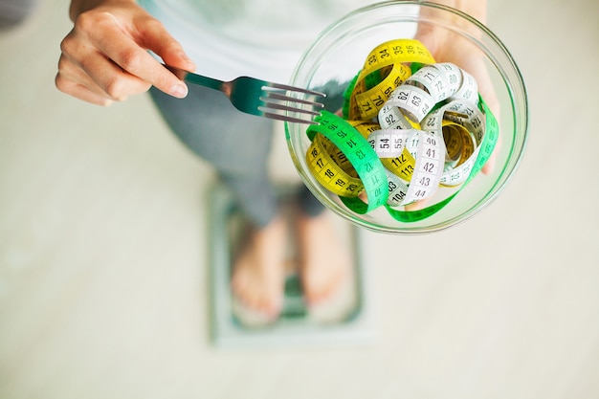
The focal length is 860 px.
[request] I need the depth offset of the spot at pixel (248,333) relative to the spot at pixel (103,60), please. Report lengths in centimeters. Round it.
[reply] about 54 centimetres
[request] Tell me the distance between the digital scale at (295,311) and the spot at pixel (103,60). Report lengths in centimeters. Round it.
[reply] about 72 centimetres
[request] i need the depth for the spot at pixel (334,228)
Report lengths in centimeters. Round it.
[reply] about 158 centimetres
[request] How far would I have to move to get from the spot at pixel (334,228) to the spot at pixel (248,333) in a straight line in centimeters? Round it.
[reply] about 25 centimetres
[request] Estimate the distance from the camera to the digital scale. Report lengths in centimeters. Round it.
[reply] about 158 centimetres
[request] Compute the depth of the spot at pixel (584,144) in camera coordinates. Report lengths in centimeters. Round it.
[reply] about 160 centimetres
